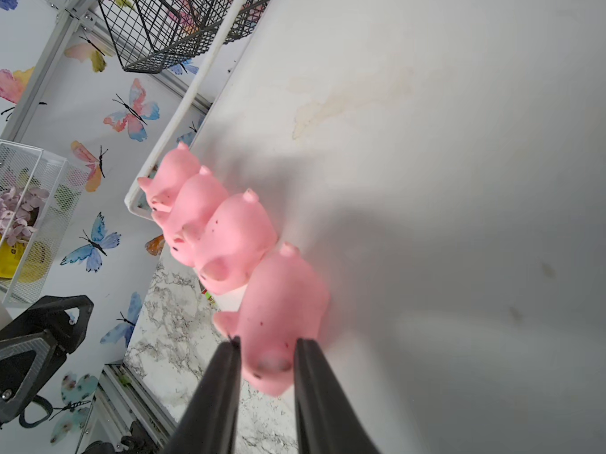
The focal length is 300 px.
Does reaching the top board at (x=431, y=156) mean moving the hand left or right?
right

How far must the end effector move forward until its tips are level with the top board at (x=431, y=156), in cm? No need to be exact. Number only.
4

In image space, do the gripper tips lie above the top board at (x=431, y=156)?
no

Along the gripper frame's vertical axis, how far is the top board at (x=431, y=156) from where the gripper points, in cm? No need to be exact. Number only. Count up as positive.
5

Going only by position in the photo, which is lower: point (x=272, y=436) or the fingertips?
point (x=272, y=436)

